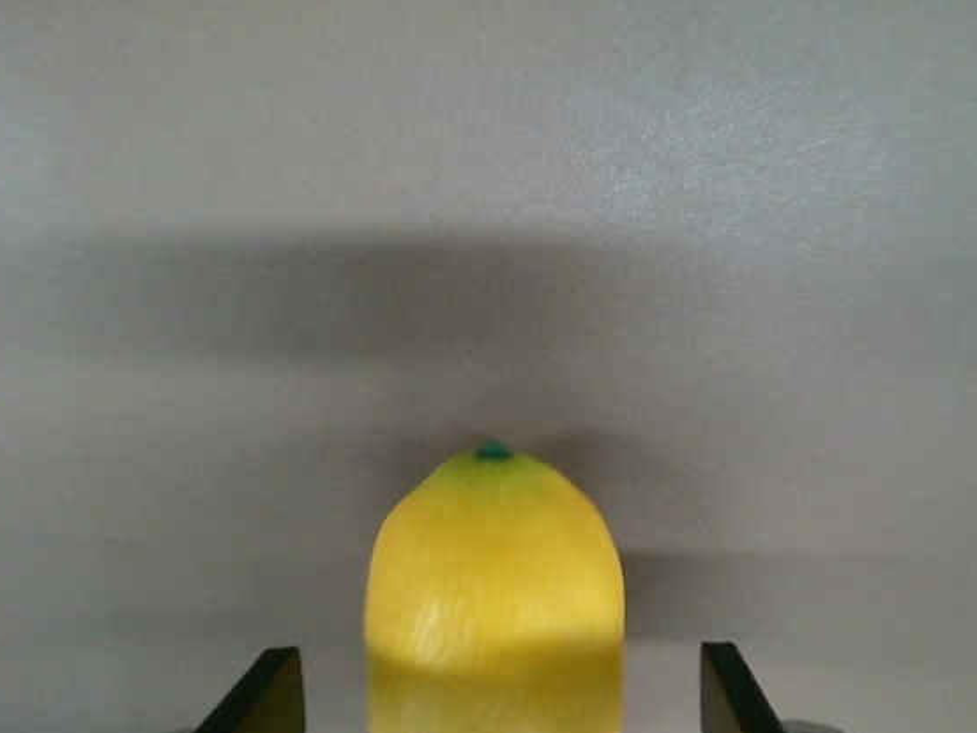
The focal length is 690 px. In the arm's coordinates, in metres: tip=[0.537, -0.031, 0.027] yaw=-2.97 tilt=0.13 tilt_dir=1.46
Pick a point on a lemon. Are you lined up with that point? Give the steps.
Lemon: at (495, 638)
Spot straight below the gripper: (501, 657)
Error right in the picture: about 0.001 m
Error up in the picture: about 0.024 m
Picture right, in the arm's axes = (cos(yaw), sin(yaw)) = (cos(-2.97), sin(-2.97)) = (-0.985, -0.171)
Picture up, in the arm's axes = (-sin(yaw), cos(yaw)) = (0.171, -0.985)
Move = error right * picture right + error up * picture up = 0.001 * (-0.985, -0.171) + 0.024 * (0.171, -0.985) = (0.003, -0.024) m
New position = tip + move = (0.537, -0.031) + (0.003, -0.024) = (0.540, -0.055) m
Distance to move = sqrt(0.003^2 + (-0.024)^2) = 0.024 m
Lined up (within 0.02 m)? 0.024 >= 0.02, so no
